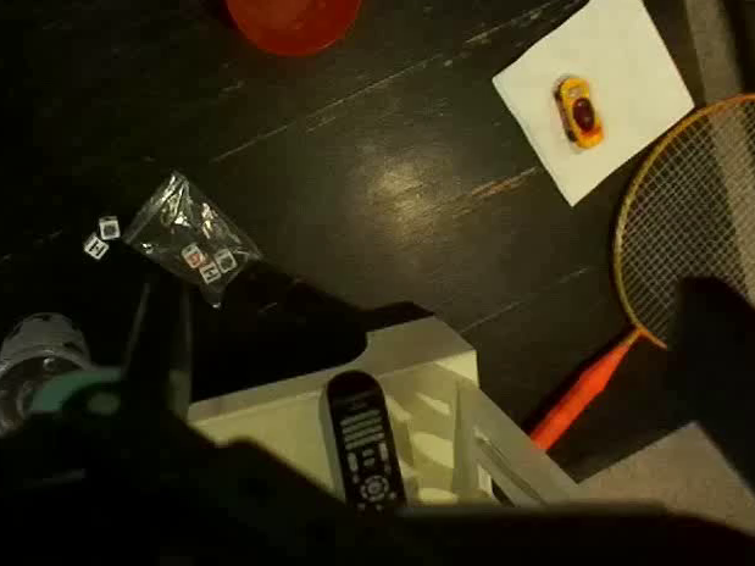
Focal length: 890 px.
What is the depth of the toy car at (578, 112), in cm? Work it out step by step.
Real size: about 7.6 cm
Edge pixels: (566, 78), (590, 146)
Size in pixels = sqrt((590 - 566)^2 + (146 - 78)^2) = 72 px
Distance from the camera = focal length * real size / size in pixels = 890 * 7.6 / 72 = 93.9 cm
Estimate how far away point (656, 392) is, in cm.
102.9
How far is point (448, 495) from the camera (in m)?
0.90
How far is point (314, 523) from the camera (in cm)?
8.7
